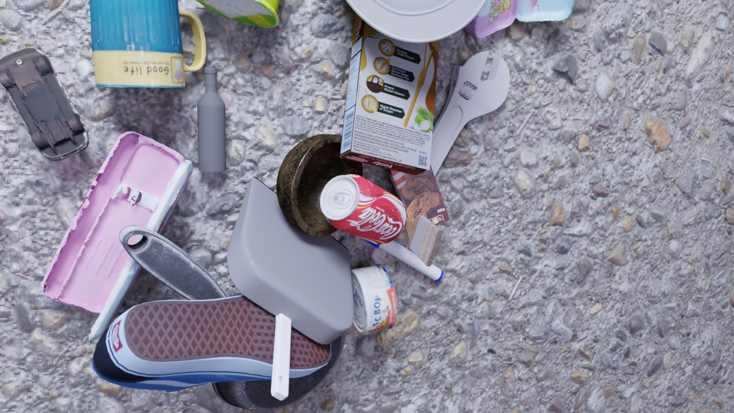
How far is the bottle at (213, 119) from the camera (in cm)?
58.2
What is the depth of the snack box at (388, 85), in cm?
61.7
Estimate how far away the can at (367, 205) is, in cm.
61.3
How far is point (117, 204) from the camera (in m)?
0.497
